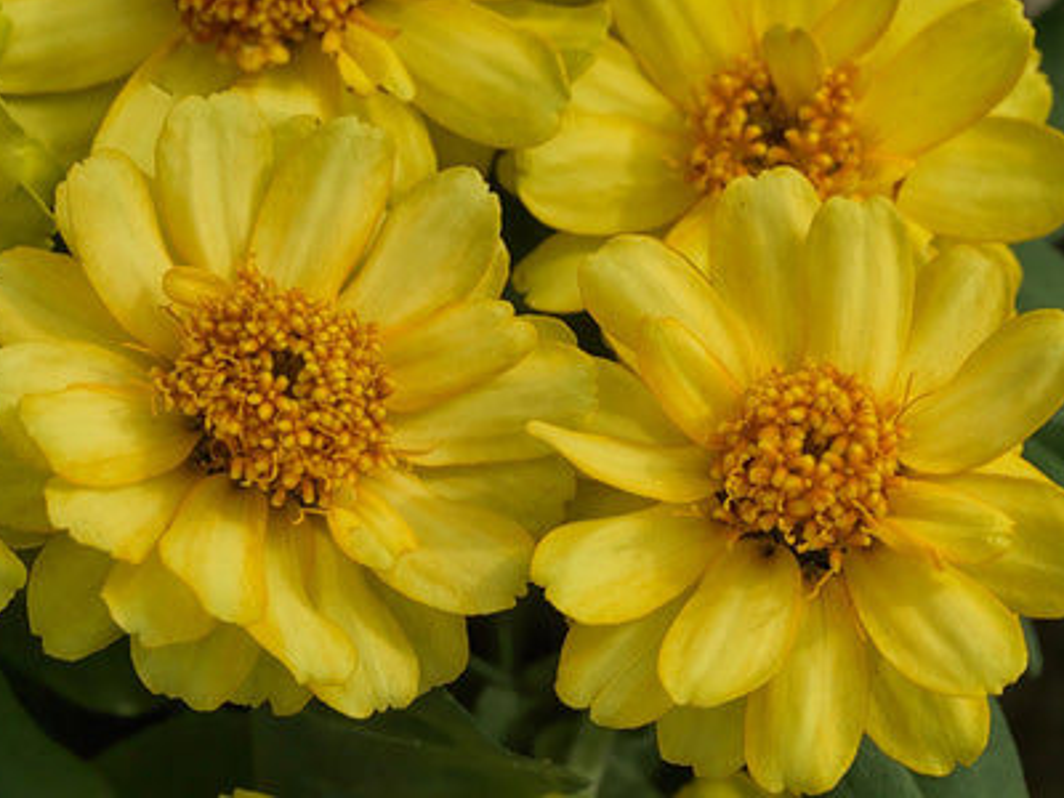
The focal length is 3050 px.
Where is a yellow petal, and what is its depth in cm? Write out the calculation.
Position in the image: (121, 243)
Opposite edges: (89, 158), (168, 355)
Size in the image = sqrt((168 - 89)**2 + (355 - 158)**2) = 212 px
Real size ~ 1.7 cm
Depth = focal length * real size / size in the image = 3050 * 1.7 / 212 = 24.5 cm
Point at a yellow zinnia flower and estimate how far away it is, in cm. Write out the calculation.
Position in the image: (272, 413)
Opposite edges: (160, 136), (400, 700)
Size in the image = sqrt((400 - 160)**2 + (700 - 136)**2) = 613 px
Real size ~ 4.9 cm
Depth = focal length * real size / size in the image = 3050 * 4.9 / 613 = 24.4 cm
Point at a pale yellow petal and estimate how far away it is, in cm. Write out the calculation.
Position in the image: (857, 288)
Opposite edges: (852, 200), (876, 392)
Size in the image = sqrt((876 - 852)**2 + (392 - 200)**2) = 193 px
Real size ~ 1.5 cm
Depth = focal length * real size / size in the image = 3050 * 1.5 / 193 = 23.7 cm
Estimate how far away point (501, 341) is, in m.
0.24
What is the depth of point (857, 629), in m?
0.24
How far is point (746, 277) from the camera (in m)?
0.25
